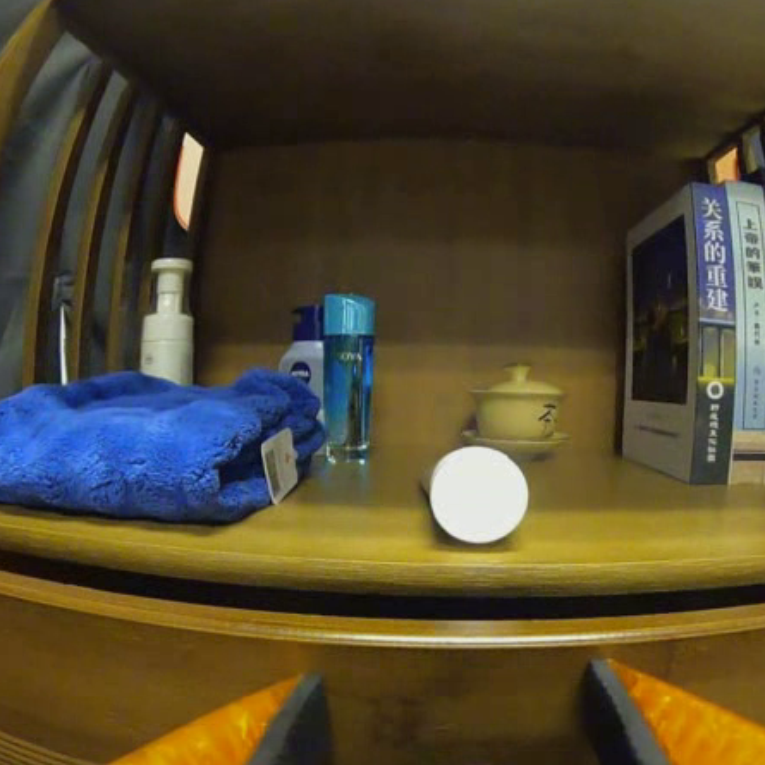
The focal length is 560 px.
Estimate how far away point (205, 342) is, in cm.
56.6
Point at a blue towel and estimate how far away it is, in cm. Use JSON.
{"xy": [117, 446], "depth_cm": 21.4}
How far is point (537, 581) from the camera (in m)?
0.195
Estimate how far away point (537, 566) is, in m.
0.200
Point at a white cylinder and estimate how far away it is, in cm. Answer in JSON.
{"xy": [477, 483], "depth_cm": 22.6}
